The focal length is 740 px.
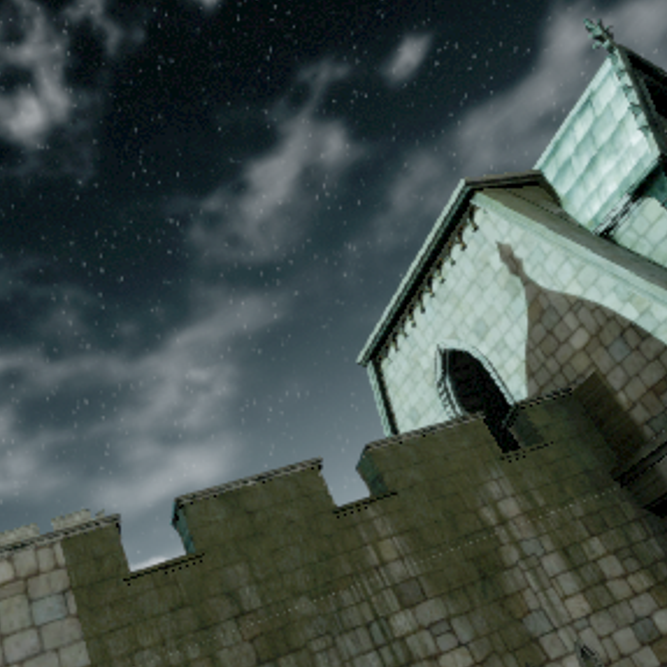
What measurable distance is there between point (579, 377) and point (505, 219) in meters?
3.29

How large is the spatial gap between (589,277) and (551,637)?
593cm

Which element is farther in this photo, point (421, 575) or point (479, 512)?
point (479, 512)

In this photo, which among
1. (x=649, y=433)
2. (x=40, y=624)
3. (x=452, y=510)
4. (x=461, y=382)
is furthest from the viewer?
(x=461, y=382)

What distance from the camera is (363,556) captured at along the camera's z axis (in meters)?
10.9

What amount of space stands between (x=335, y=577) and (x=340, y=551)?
15.2 inches

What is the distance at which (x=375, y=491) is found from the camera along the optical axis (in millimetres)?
12034

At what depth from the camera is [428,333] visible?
17599mm

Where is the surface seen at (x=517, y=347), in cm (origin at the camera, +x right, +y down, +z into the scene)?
(358, 28, 1516)

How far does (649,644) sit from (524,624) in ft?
6.63

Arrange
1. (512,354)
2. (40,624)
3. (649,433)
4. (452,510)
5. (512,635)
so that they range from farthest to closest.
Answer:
(512,354) → (649,433) → (452,510) → (512,635) → (40,624)

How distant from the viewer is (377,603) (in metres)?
10.5

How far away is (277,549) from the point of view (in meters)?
10.5

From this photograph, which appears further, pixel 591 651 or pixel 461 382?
pixel 461 382

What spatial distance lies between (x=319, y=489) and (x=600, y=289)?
5.98m

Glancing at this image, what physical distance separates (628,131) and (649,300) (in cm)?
312

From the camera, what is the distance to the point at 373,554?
11.0m

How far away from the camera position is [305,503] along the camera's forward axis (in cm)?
1110

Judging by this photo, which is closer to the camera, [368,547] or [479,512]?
[368,547]

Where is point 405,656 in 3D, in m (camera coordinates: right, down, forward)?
(0.92, 4.36, 10.23)

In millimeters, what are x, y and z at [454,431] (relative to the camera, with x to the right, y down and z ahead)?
(1975, 1644, 12761)

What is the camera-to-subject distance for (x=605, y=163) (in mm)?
13737

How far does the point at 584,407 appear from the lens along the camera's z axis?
13961 mm
